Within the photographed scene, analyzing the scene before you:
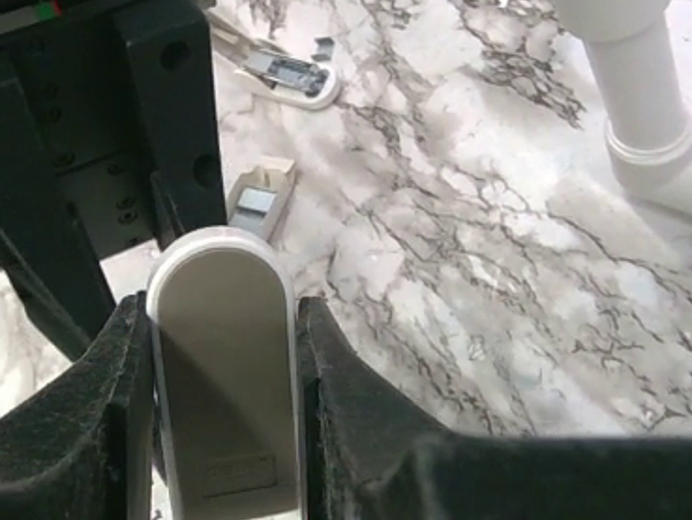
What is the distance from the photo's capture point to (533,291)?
0.34 metres

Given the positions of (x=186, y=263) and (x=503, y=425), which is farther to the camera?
(x=503, y=425)

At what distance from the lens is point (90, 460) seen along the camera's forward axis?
0.232ft

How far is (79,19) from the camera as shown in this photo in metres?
0.16

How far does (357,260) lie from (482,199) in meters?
0.07

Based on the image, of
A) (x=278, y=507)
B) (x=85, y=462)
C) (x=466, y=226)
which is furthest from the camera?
(x=466, y=226)

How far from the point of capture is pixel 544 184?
13.96 inches

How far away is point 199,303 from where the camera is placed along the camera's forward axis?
5.17 inches

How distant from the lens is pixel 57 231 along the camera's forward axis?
0.17 meters

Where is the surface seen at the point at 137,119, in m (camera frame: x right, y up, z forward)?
(-0.053, 0.036, 0.182)

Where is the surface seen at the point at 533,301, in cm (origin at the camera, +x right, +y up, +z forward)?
(8.2, -1.8, 33.7)

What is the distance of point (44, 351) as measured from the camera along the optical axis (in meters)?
0.45

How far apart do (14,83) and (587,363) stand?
0.829 feet

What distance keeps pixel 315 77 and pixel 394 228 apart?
0.364 feet

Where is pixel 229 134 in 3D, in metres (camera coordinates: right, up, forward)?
(-0.073, 0.078, 0.451)

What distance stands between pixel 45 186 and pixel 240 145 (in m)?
0.28

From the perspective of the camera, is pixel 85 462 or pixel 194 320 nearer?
pixel 85 462

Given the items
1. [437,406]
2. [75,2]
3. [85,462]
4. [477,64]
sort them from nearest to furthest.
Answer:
[85,462]
[75,2]
[437,406]
[477,64]

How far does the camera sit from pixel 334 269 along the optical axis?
0.39 meters

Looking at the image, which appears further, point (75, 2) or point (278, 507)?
point (75, 2)

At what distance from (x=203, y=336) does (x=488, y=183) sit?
257mm

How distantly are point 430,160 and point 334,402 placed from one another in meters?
0.31

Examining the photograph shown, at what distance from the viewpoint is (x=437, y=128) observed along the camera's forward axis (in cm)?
39.0
